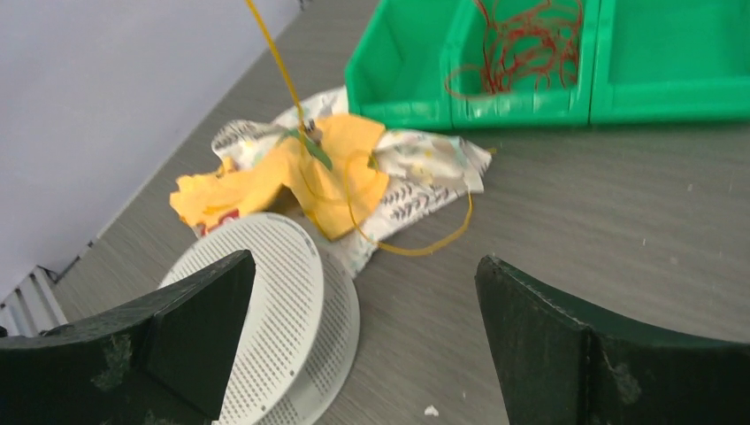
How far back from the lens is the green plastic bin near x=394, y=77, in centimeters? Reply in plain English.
It's 49.9 cm away.
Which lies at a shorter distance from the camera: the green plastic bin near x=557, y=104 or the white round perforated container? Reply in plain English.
The white round perforated container is nearer.
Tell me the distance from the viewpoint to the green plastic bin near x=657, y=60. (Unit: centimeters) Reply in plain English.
35.8 cm from the camera.
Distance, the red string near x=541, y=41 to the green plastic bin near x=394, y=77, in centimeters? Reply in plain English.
Roughly 17.7 cm.
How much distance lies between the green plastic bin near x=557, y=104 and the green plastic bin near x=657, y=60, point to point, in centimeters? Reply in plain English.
Around 12.2 cm, point to point.
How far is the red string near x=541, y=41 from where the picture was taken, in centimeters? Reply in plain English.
Approximately 42.6 cm.
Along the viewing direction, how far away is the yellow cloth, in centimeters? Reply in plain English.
About 48.7 cm.
